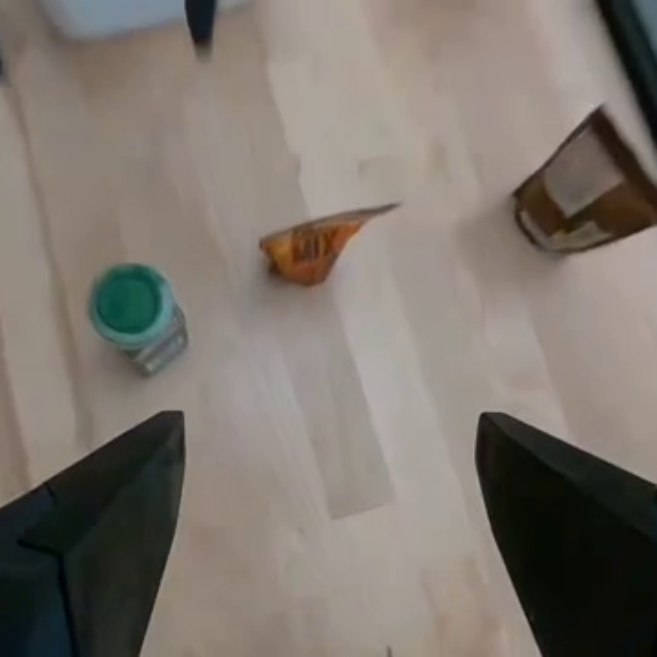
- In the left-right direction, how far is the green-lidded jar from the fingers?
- 3.3 inches to the left
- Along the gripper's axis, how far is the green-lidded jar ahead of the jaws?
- 8.0 inches
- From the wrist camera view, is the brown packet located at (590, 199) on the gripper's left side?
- no
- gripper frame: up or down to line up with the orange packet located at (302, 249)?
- down
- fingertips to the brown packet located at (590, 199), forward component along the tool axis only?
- 11.9 inches
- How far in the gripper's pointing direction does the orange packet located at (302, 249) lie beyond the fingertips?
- 11.2 inches
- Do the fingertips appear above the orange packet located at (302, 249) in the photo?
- no
